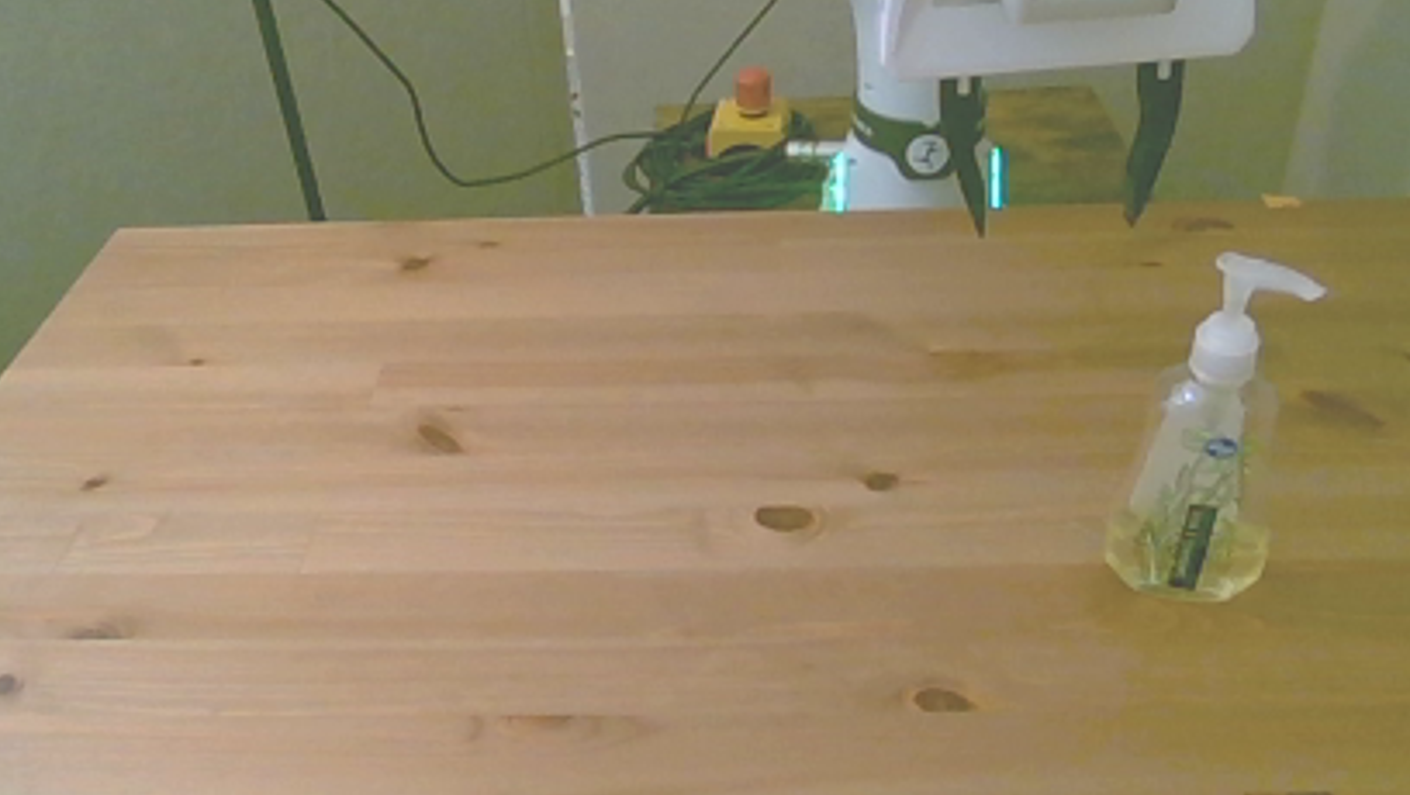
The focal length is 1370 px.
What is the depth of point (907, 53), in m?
0.719
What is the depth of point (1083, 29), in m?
0.714
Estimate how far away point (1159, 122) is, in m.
0.745
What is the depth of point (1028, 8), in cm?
70.9
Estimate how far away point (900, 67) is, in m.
0.722
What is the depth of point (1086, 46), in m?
0.718
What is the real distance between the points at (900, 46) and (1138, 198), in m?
0.166
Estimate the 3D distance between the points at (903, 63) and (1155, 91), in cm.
13.9
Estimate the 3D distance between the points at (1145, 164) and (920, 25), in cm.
15.3
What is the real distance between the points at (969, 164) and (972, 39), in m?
0.073
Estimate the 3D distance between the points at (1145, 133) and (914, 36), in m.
0.143
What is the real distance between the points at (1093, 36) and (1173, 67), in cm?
5.1
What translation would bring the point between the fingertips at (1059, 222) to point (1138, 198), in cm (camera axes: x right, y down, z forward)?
4.0, -1.2, -1.9
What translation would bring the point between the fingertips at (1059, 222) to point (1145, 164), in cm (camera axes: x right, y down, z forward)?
4.1, -3.1, -2.8
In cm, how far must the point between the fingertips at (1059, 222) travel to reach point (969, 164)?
7.0
